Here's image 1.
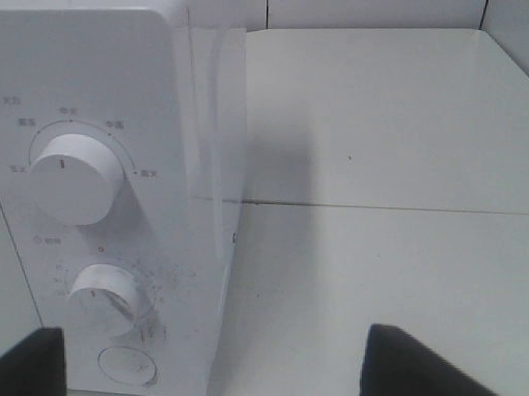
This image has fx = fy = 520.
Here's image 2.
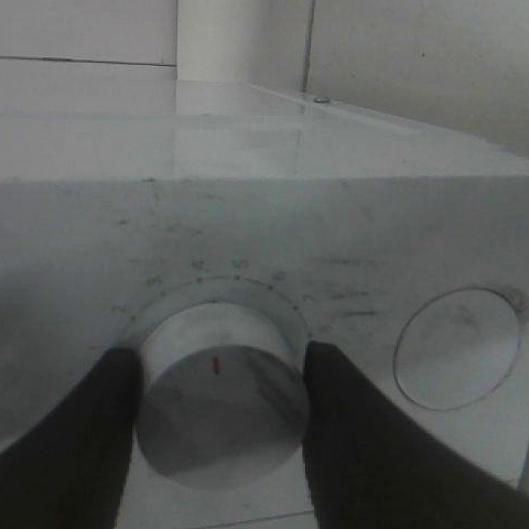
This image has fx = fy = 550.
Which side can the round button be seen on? Right
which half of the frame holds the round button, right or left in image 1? Left
